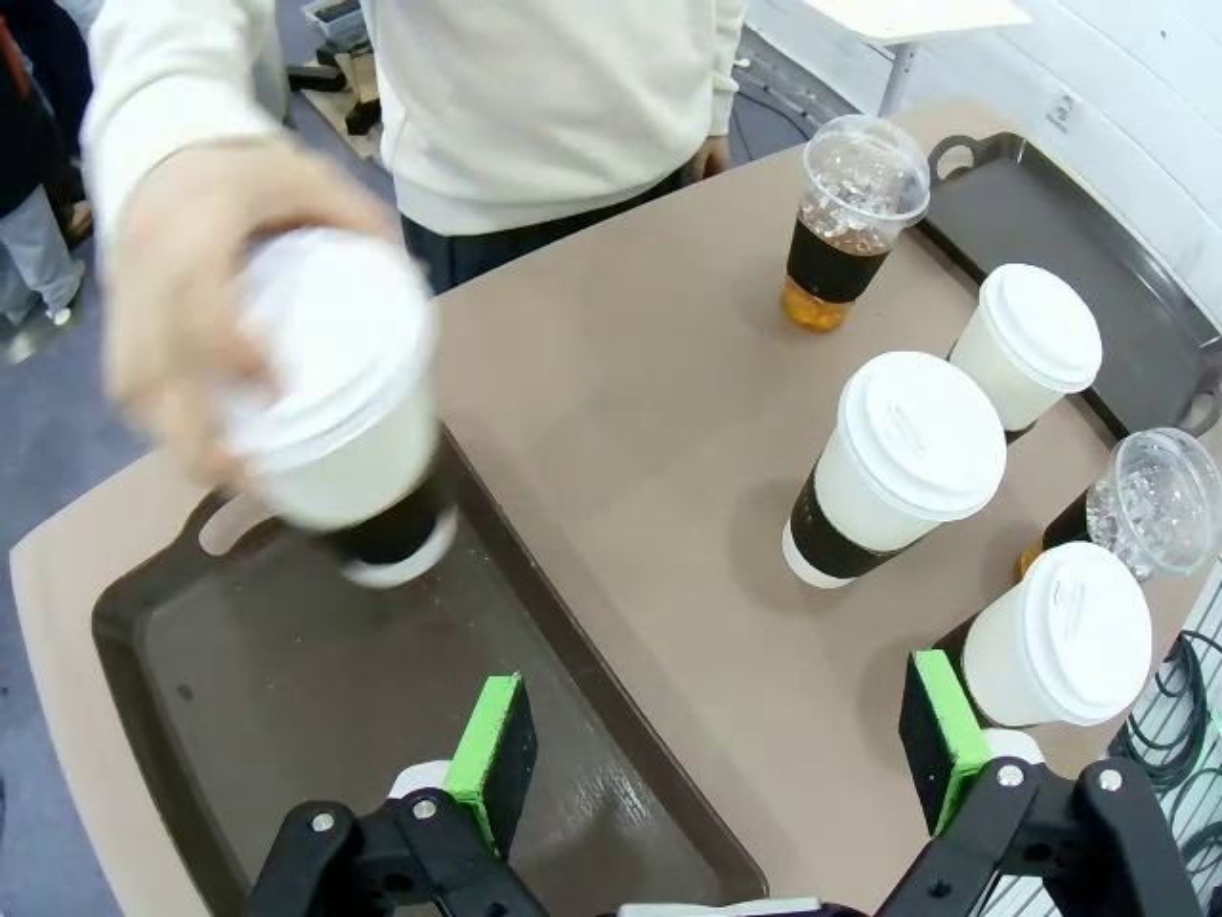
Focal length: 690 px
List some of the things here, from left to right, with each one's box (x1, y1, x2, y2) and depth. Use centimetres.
brown serving tray: [94, 437, 766, 917], 38.4 cm
clear plastic iced cup: [781, 115, 930, 332], 39.7 cm
brown serving tray: [918, 134, 1222, 437], 64.2 cm
clear plastic iced cup: [1020, 428, 1222, 581], 31.4 cm

